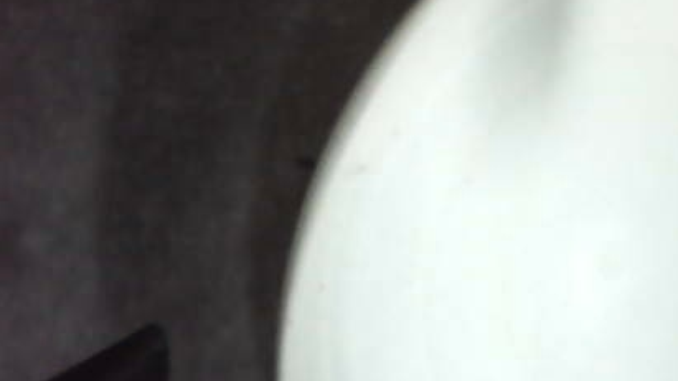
Lining the jaws up with the white plate at (645, 124) requires a translation of 5.2 cm to the right and 1.0 cm up.
Measured from the camera, the white plate at (645, 124) is 20.0 cm away.
